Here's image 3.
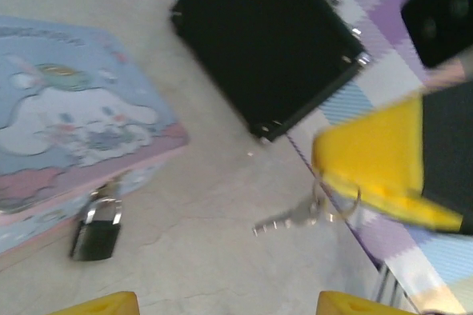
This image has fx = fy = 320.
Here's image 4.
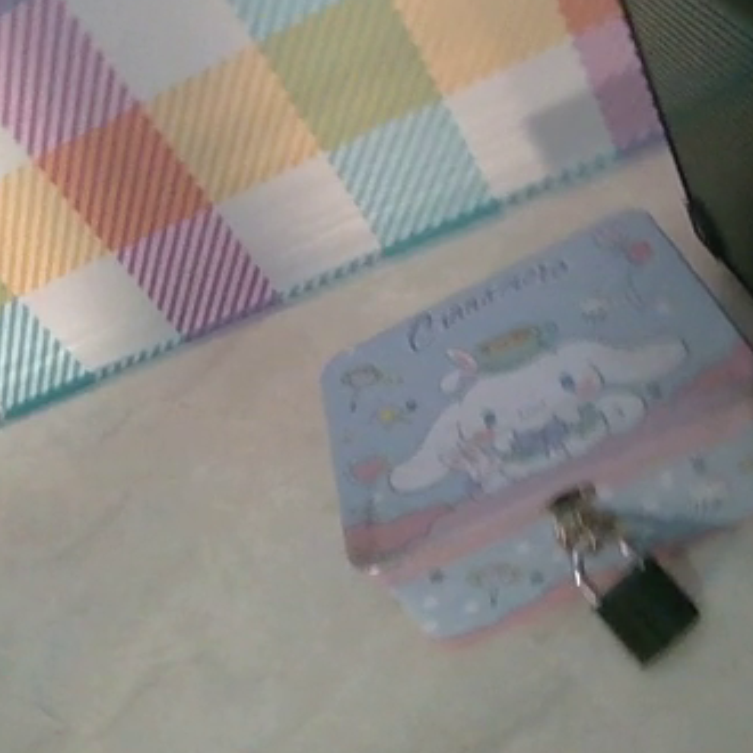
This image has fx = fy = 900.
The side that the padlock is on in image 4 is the right.
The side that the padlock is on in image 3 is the left.
